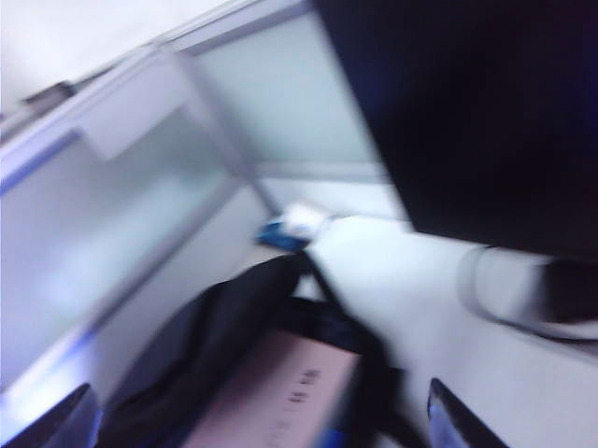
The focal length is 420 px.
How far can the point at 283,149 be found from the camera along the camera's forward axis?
0.800 meters

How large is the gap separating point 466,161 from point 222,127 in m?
0.572

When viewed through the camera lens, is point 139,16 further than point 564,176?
Yes

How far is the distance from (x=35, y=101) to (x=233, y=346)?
0.641 metres

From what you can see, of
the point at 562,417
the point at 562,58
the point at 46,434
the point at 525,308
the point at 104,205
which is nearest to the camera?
the point at 46,434

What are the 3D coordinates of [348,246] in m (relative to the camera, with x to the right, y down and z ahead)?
(0.073, 0.040, 0.707)

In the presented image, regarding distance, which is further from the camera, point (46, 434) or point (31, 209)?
point (31, 209)

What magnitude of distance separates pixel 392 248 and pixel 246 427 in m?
0.325

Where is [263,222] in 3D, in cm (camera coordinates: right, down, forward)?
(-9.6, 0.0, 98.5)

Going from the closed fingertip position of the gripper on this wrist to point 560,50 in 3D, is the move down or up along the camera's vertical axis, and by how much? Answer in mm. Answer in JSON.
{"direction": "up", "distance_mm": 143}

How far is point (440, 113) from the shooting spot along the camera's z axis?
35.9cm

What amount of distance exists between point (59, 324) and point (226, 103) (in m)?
0.481

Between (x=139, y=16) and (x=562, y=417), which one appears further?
(x=139, y=16)

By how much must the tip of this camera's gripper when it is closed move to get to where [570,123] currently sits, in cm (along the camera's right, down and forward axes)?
(19.3, -10.6, 19.9)

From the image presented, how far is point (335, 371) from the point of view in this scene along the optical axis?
18.88 inches

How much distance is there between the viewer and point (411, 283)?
22.99 inches

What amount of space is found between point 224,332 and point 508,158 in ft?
1.128

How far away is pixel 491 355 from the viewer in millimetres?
460

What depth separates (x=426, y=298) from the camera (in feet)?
1.820

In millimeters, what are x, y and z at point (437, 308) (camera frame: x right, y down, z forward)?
(167, 108, 535)

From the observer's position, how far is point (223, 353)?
0.472 metres

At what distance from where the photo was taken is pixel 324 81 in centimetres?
59.6

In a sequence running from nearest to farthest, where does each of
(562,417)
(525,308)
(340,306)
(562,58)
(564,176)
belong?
(562,58)
(564,176)
(562,417)
(525,308)
(340,306)

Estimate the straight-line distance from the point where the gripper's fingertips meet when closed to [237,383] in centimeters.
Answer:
48.3

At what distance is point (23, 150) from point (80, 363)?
0.361 meters

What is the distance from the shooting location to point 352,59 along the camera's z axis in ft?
1.238

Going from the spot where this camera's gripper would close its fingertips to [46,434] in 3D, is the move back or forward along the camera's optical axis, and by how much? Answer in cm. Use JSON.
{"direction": "back", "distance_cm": 1.9}
